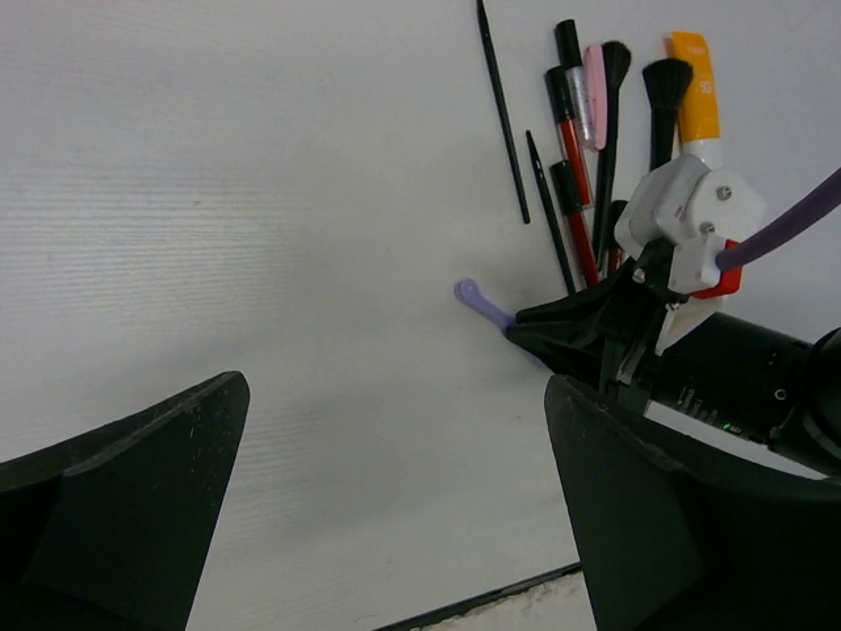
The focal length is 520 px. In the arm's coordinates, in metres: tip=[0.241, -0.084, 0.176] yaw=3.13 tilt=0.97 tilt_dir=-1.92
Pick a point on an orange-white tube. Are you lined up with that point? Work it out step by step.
Orange-white tube: pixel (695, 86)
Where the gripper would land, going straight down: (284, 355)
Gap right in the image ≈ 0.322 m
Gap up in the image ≈ 0.212 m
Image right, in the arm's axes = (cos(yaw), sin(yaw)) = (cos(3.13), sin(3.13)) = (-1.000, 0.012)
Image up, in the arm's axes = (-sin(yaw), cos(yaw)) = (-0.012, -1.000)
Move = gap right × image right + gap up × image up = 0.322 × (-1.000, 0.012) + 0.212 × (-0.012, -1.000) = (-0.325, -0.208) m
New position = tip + move = (0.241, -0.084) + (-0.325, -0.208) = (-0.084, -0.292) m
Distance to move = √((-0.325)² + (-0.208)²) = 0.386 m
Lined up (within 0.02 m)? 0.386 ≥ 0.02, so no
